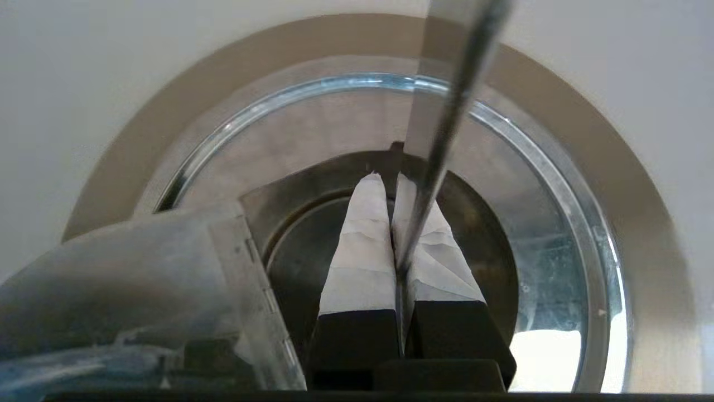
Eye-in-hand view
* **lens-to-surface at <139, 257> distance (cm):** 16.9
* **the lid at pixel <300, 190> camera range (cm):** 19.0
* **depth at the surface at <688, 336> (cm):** 17.4
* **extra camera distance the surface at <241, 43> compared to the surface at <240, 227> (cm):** 3.5
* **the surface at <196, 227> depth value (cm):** 17.3
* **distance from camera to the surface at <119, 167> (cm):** 19.5
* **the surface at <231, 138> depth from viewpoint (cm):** 19.7
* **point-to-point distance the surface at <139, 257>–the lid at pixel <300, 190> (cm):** 8.2
